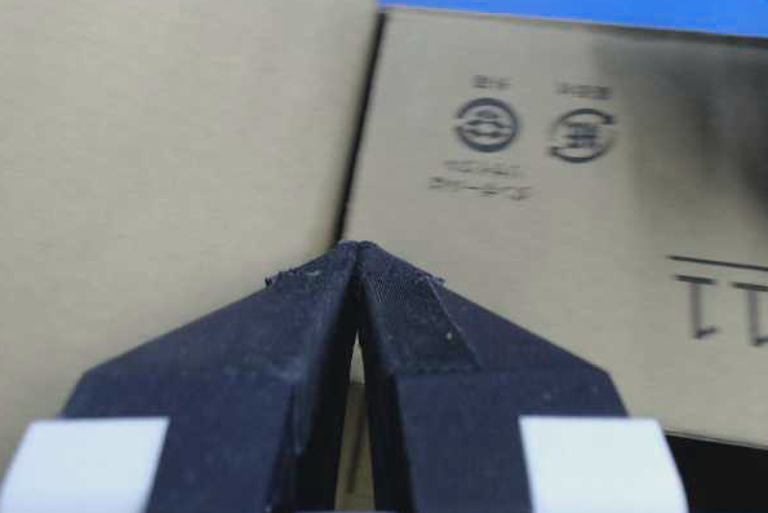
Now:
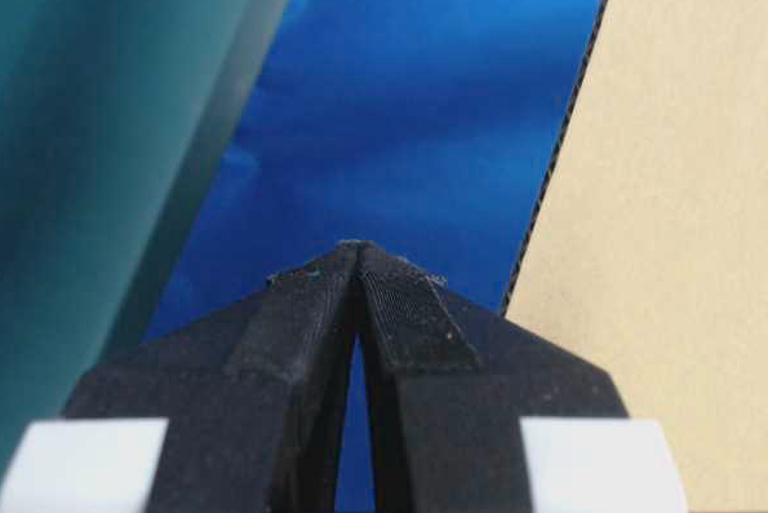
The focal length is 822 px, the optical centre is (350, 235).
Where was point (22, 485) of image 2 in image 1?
on the gripper
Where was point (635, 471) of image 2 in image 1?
on the gripper
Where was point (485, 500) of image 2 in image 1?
on the gripper
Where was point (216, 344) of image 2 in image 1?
on the gripper
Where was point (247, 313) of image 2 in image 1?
on the gripper
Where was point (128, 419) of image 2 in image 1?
on the gripper
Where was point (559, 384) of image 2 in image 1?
on the gripper
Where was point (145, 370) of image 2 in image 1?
on the gripper
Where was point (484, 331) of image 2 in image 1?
on the gripper
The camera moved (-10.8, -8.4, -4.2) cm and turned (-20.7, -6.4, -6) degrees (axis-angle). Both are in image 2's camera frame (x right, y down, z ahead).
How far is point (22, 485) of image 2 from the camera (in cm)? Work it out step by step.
Same point in image 1: it moves with the camera, so can't triangulate
Depth: about 6.4 cm
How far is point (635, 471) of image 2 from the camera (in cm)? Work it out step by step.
Same point in image 1: it moves with the camera, so can't triangulate
Depth: about 6.5 cm
